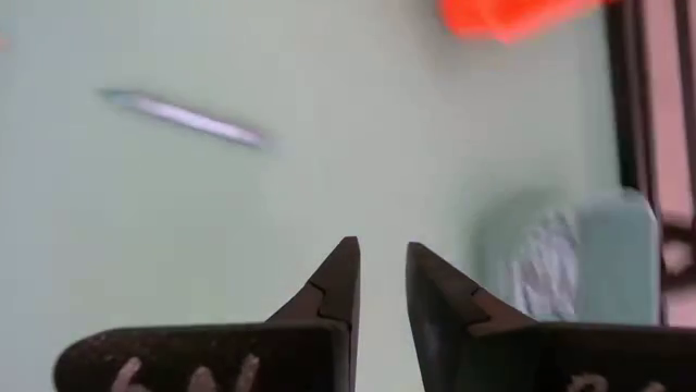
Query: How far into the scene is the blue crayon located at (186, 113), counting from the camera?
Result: Roughly 193 millimetres
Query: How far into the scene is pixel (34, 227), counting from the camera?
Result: Roughly 182 millimetres
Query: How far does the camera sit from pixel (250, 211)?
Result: Roughly 208 millimetres
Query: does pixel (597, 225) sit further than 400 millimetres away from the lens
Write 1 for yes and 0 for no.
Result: 0
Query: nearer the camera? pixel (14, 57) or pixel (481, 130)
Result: Pixel (14, 57)
